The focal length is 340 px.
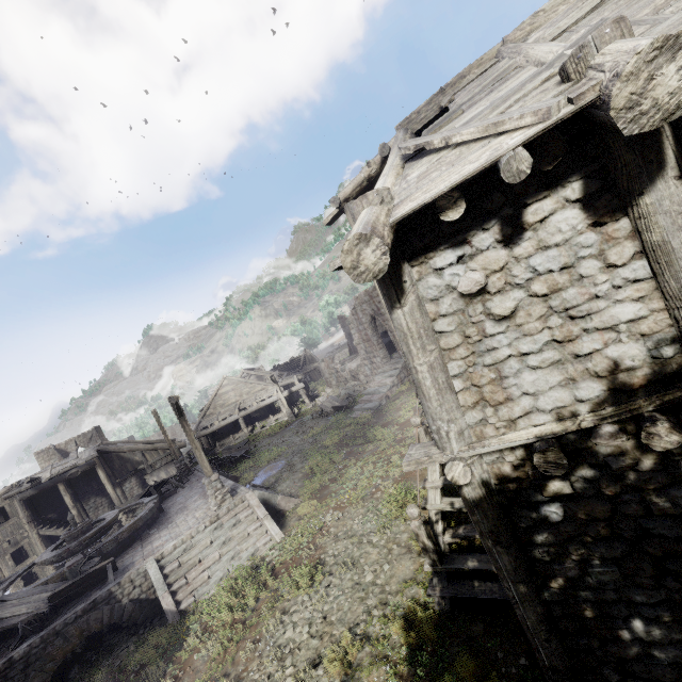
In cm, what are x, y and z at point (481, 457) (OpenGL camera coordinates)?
(173, -144, -421)

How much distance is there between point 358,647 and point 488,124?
892 cm

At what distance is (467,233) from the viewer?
389cm

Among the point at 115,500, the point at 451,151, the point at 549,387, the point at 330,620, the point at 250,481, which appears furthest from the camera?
the point at 115,500

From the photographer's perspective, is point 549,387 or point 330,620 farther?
point 330,620

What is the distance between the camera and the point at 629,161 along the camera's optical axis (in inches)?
119

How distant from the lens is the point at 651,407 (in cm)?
331

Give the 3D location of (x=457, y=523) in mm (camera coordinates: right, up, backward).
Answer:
(3034, -4752, -8867)

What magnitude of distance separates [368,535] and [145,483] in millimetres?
25255

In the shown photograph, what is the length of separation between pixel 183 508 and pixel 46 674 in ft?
20.6

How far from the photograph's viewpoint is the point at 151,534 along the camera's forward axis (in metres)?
14.1

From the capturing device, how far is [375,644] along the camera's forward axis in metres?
6.65

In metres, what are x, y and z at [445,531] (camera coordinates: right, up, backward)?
(2.38, -4.31, -7.73)

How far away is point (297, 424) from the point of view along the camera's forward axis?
96.2 ft

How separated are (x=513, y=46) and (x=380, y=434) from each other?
16.8m

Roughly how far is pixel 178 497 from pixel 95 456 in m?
11.6

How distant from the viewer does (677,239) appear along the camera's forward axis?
298cm

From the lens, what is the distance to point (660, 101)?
2451 millimetres

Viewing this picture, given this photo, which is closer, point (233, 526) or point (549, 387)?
point (549, 387)

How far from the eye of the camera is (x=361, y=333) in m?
27.9

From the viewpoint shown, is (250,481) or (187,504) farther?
(250,481)

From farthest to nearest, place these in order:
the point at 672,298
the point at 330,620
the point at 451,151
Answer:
the point at 330,620 → the point at 451,151 → the point at 672,298

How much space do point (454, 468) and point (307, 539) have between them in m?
9.14
